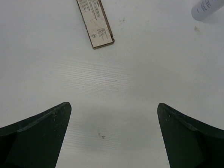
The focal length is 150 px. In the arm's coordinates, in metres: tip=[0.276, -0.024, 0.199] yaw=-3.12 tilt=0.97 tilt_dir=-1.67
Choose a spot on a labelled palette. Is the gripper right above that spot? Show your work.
Labelled palette: at (95, 20)
Going straight down, the gripper lands at: (102, 102)
Gap right in the picture ~ -0.019 m
Gap up in the picture ~ 0.181 m
Picture right, in the arm's axes = (cos(yaw), sin(yaw)) = (cos(-3.12), sin(-3.12)) = (-1.000, -0.022)
Picture up, in the arm's axes = (-sin(yaw), cos(yaw)) = (0.022, -1.000)
Move = gap right * picture right + gap up * picture up = -0.019 * (-1.000, -0.022) + 0.181 * (0.022, -1.000) = (0.023, -0.181) m
New position = tip + move = (0.276, -0.024) + (0.023, -0.181) = (0.299, -0.205) m
Length of the move = sqrt(0.023**2 + (-0.181)**2) = 0.182 m
Lined up (within 0.02 m)? 0.182 >= 0.02, so no
